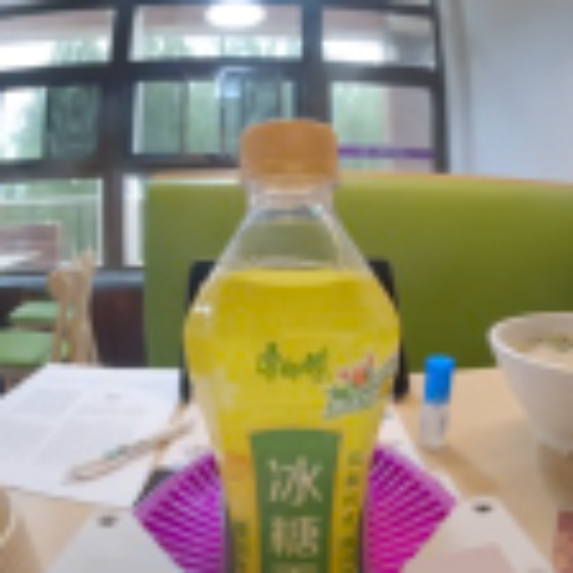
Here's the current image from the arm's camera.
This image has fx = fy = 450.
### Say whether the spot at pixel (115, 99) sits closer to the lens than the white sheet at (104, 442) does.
no

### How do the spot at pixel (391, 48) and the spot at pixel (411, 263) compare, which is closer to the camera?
the spot at pixel (411, 263)

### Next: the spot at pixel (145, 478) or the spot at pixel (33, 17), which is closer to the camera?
the spot at pixel (145, 478)

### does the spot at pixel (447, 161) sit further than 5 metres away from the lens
no

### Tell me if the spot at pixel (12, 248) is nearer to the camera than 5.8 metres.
yes

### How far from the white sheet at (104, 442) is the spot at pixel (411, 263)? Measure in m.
0.86 metres

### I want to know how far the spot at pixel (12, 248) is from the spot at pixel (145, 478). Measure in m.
3.05 metres

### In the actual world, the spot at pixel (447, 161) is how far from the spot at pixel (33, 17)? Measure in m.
3.19 metres

